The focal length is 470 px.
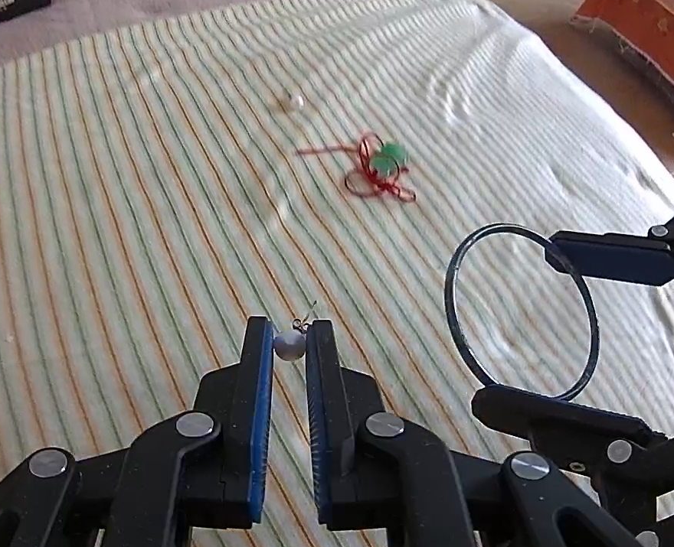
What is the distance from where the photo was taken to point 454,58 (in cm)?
35.0

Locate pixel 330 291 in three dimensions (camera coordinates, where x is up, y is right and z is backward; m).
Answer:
(-0.008, -0.003, -0.213)

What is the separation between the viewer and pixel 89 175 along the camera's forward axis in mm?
211

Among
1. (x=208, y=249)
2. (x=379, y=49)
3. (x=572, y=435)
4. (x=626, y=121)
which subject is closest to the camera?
(x=572, y=435)

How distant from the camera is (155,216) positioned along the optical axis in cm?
20.9

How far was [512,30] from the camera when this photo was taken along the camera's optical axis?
0.418m

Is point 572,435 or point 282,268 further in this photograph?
point 282,268

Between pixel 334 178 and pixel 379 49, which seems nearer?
pixel 334 178

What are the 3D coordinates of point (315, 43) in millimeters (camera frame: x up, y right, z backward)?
(165, -13, -312)

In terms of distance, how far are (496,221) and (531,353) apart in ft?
0.268

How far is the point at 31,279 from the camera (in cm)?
17.5

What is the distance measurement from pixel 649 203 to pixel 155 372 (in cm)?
36.9

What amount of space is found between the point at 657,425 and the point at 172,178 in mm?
301

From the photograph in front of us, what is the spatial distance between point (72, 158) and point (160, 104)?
0.064 metres

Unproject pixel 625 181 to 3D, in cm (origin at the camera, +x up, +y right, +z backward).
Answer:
(6.6, 23.8, -32.9)

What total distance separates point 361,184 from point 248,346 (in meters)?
0.163

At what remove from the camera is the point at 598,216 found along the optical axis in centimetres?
29.2

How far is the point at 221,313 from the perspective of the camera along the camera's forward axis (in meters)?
0.193

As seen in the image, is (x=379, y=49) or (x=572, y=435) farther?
(x=379, y=49)

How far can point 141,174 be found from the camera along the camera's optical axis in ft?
0.724

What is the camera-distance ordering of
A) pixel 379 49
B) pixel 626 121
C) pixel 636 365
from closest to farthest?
pixel 636 365 → pixel 379 49 → pixel 626 121

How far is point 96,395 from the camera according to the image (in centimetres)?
16.1

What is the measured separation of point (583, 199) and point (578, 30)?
5.187 ft
